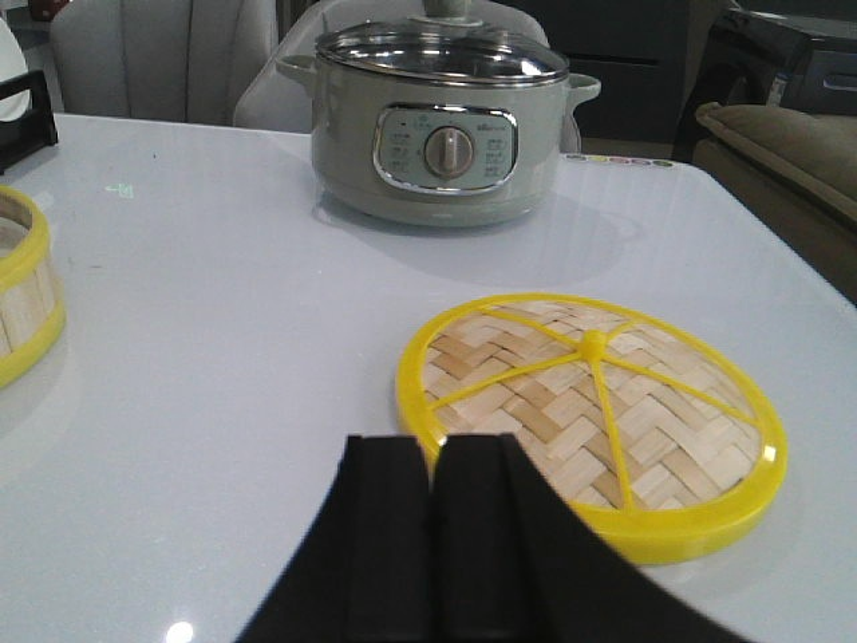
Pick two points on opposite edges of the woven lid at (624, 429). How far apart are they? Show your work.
True size: about 21.5 cm
Edge pixels: (422, 329), (769, 501)
Size in the image = sqrt((769 - 422)^2 + (501 - 329)^2) = 387 px
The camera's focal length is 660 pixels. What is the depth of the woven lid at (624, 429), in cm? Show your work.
Depth = focal length * true size / size in the image = 660 * 21.5 / 387 = 36.7 cm
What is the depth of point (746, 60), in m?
1.87
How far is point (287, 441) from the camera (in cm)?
35.8
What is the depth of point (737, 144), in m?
1.48
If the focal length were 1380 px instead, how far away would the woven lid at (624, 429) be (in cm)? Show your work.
Depth = focal length * true size / size in the image = 1380 * 21.5 / 387 = 76.7 cm
